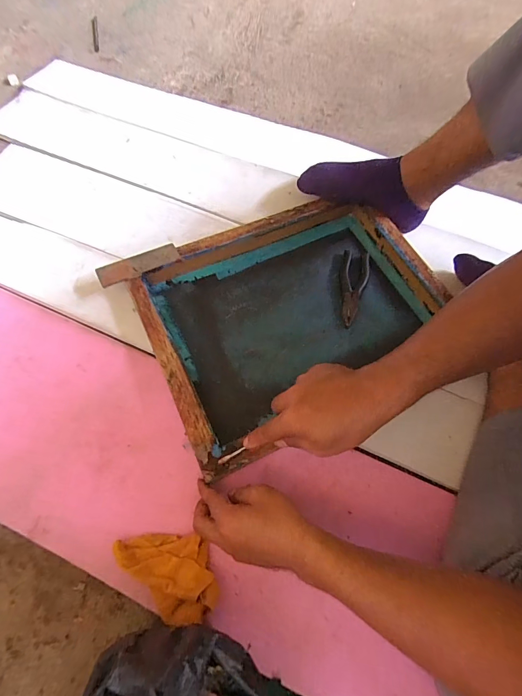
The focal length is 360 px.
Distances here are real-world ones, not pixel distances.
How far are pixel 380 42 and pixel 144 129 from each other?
0.628m

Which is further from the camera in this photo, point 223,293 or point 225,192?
point 225,192

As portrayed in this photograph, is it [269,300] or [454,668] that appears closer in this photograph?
[454,668]

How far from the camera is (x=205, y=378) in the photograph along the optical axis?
1.762 feet

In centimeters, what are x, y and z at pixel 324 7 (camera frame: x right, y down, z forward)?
(16.3, -87.5, 93.1)

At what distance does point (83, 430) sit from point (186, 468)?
0.152 meters

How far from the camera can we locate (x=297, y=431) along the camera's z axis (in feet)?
1.197

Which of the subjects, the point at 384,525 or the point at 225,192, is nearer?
the point at 384,525

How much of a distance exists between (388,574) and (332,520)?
0.137 metres

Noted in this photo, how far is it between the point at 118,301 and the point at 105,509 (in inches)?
11.83

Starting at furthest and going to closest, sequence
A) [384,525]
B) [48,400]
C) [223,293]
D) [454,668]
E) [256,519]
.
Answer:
[223,293] > [48,400] > [384,525] > [256,519] > [454,668]

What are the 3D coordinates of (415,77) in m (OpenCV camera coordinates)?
(0.359, -0.627, 0.838)

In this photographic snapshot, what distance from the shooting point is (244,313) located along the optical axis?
586 mm

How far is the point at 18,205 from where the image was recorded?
641 millimetres

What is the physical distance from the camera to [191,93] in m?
0.798

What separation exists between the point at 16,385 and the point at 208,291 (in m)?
0.310

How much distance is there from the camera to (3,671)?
39.7 centimetres

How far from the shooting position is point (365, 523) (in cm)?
46.0

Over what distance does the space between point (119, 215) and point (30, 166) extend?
22.0cm

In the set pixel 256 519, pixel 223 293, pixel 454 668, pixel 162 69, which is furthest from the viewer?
pixel 162 69

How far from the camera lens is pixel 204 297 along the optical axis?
0.587m

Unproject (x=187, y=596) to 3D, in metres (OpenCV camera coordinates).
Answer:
(-0.082, 0.278, 0.404)

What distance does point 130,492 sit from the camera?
468 millimetres
